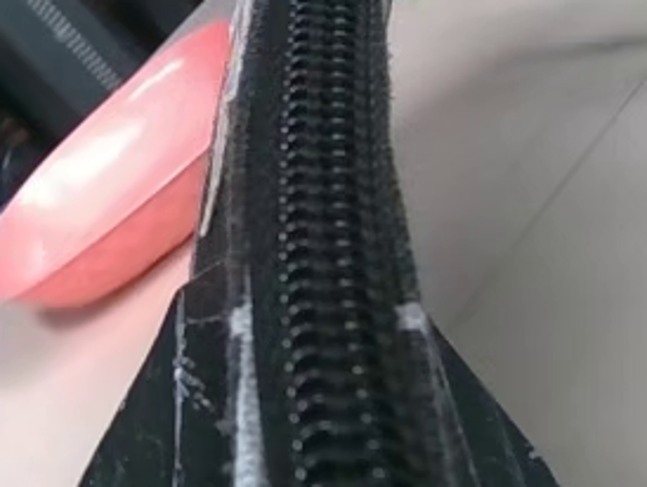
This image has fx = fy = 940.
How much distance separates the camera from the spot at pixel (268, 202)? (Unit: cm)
The spot at pixel (268, 202) sits about 6.6 cm away.

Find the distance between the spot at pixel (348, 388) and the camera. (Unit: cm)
It's about 5.9 cm away.

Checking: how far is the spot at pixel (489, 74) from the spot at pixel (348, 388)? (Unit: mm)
Around 276 mm, point to point.

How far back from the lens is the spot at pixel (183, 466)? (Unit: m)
It's roughly 0.063 m from the lens.

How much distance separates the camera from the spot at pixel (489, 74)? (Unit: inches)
That's 12.7 in.

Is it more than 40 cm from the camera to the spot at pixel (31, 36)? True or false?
true

